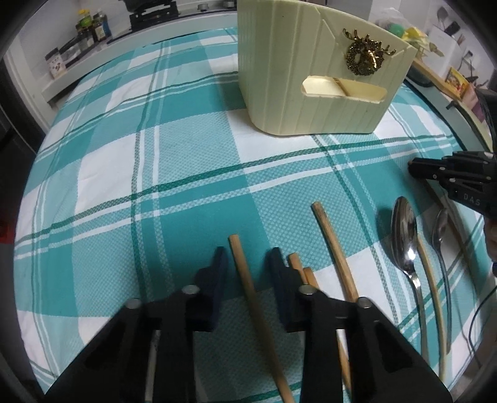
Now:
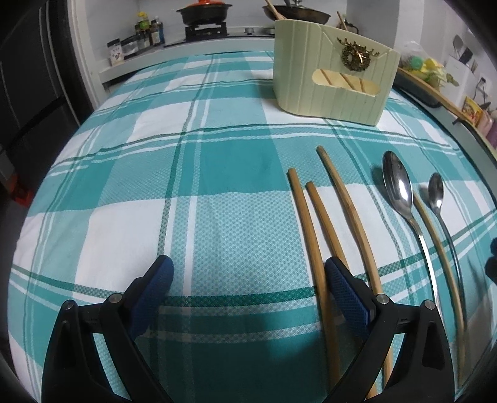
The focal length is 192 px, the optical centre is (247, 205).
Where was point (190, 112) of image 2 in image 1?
[136, 154]
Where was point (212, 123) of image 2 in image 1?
[167, 174]
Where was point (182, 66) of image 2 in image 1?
[127, 65]
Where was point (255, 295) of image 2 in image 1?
[264, 393]
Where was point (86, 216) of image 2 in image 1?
[74, 329]
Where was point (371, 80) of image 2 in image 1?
[379, 84]
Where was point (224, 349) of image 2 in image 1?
out of view
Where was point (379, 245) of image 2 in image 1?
hidden
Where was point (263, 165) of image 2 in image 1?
[247, 249]
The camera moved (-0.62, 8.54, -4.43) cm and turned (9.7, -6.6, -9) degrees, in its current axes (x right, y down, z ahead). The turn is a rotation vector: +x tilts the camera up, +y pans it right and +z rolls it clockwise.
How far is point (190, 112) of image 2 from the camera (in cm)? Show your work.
In image 1: (136, 154)
Lens distortion: too large to triangulate
Depth: about 22.4 cm
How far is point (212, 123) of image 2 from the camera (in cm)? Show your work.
In image 1: (167, 174)
Lens distortion: too large to triangulate
Depth: about 20.4 cm
